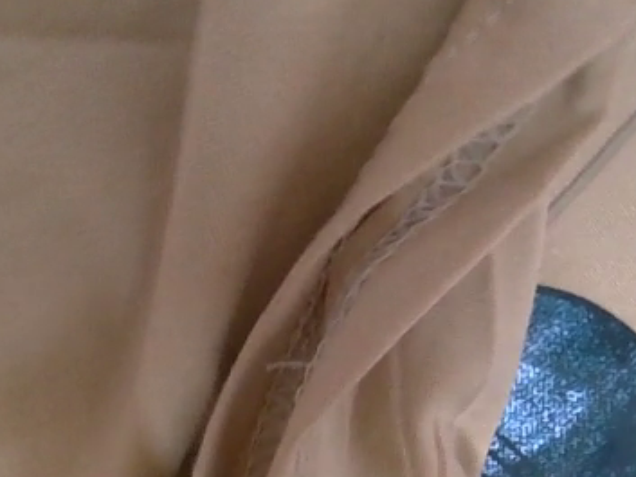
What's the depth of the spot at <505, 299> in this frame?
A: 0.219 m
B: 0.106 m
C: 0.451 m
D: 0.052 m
B
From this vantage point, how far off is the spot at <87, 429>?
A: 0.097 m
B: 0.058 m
A
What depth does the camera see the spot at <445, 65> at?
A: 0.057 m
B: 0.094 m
B
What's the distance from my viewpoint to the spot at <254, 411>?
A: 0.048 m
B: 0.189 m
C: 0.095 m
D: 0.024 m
C
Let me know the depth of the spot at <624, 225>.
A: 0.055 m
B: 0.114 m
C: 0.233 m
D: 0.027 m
B
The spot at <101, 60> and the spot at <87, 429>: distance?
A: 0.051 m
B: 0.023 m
A
